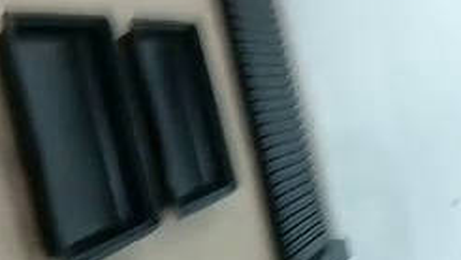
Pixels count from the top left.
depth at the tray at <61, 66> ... 55 centimetres
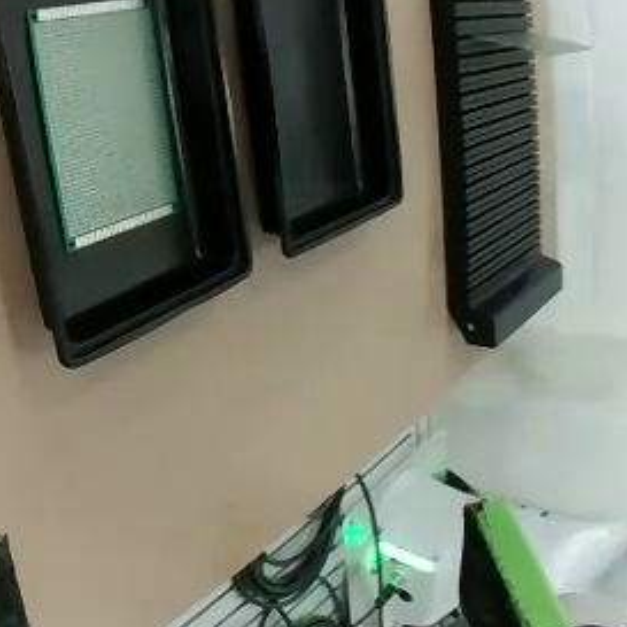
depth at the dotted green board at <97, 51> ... 40 centimetres
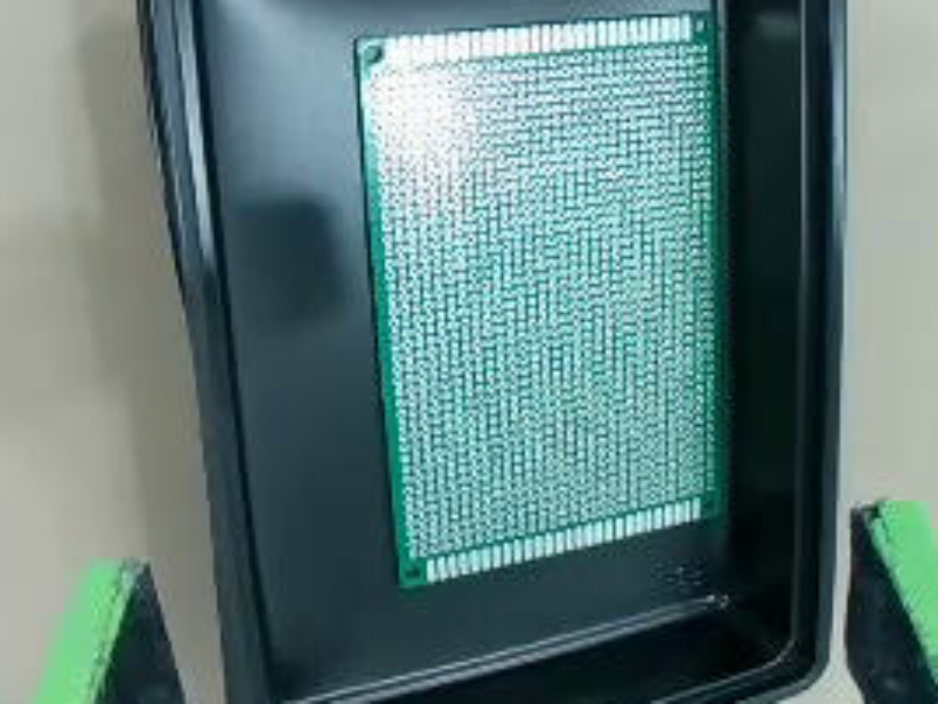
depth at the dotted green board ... 26 centimetres
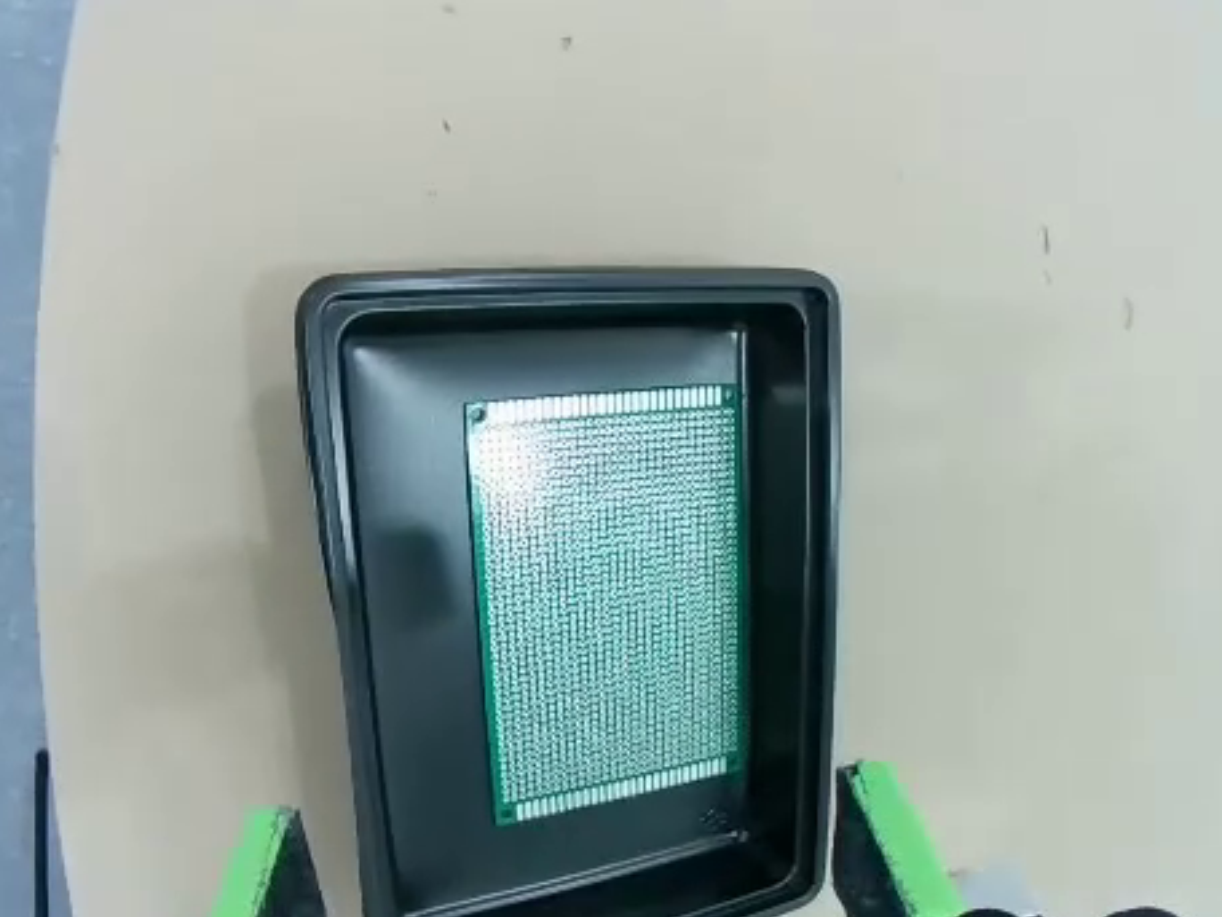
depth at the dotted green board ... 26 centimetres
